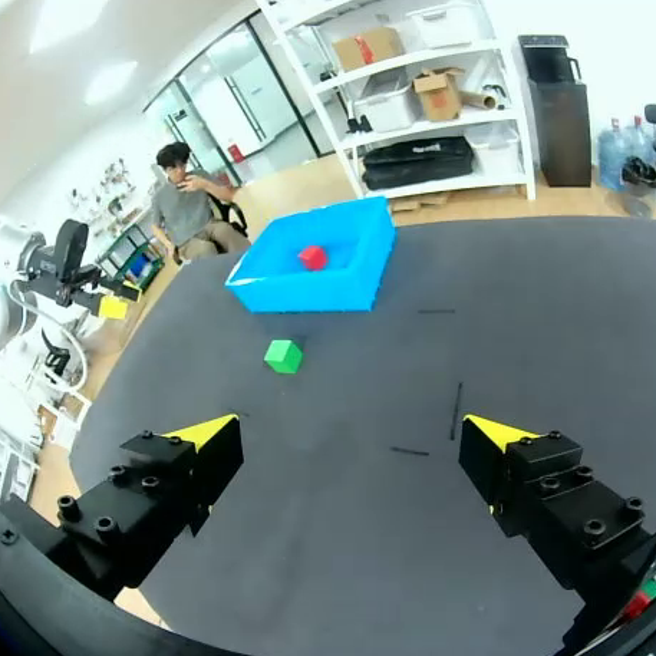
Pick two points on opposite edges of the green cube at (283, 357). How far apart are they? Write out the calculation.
Actual size ≈ 4.6 cm
Opposite edges: (264, 357), (302, 357)
Size in pixels = 302 - 264 = 38 px
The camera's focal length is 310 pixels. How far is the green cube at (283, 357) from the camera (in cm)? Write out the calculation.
Depth = focal length * actual size / size in pixels = 310 * 4.6 / 38 = 37.5 cm
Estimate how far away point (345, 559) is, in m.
0.20
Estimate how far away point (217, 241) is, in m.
1.63
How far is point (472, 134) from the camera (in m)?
1.55
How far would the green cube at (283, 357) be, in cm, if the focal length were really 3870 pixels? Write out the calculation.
Depth = focal length * actual size / size in pixels = 3870 * 4.6 / 38 = 468.5 cm
